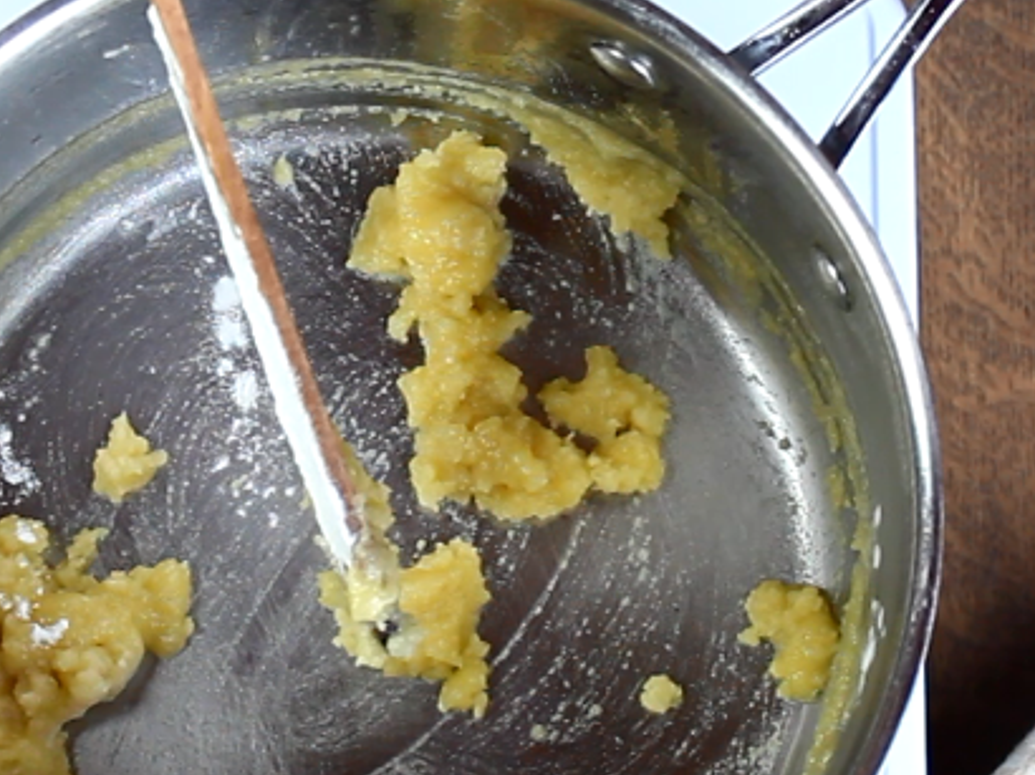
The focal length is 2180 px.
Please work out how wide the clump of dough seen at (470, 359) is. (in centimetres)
4.4 cm
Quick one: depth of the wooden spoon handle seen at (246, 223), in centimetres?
41.2 cm
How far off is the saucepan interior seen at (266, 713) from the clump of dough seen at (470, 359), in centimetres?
8.7 cm
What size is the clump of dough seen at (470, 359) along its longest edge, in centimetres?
8.0 cm
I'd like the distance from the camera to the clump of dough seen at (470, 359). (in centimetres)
46.9 cm
